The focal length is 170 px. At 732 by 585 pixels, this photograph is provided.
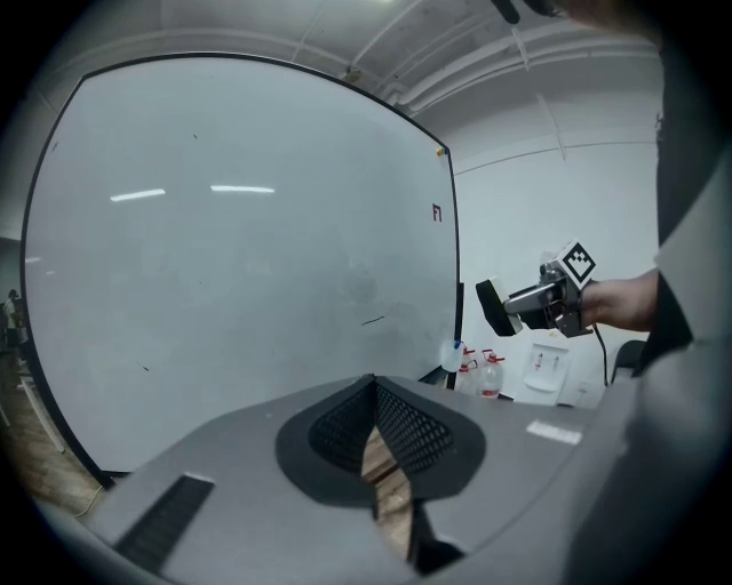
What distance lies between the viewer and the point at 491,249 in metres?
1.261

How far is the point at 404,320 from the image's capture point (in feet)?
1.524

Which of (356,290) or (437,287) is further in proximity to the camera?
(437,287)

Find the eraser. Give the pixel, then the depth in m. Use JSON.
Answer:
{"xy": [495, 306], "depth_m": 0.266}

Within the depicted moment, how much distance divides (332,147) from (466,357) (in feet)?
5.340

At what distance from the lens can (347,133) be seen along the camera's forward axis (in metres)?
0.317

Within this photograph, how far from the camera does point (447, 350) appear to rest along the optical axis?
603mm

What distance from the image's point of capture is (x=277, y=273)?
270mm

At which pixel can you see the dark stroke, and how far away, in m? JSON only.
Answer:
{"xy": [374, 320], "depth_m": 0.401}

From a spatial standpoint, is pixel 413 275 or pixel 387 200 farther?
pixel 413 275

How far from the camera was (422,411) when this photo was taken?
0.064 meters

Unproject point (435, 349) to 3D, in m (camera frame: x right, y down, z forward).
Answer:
(0.241, 0.208, 0.576)

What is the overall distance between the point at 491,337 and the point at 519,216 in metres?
1.033

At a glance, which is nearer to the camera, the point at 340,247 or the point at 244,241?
the point at 244,241

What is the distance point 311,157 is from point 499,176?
165.4 centimetres

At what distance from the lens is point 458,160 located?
54.02 inches

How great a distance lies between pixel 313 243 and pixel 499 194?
5.393 feet

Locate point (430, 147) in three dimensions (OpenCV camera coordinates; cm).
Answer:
(23.2, -52.8, 50.7)

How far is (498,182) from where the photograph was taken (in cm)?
112.5
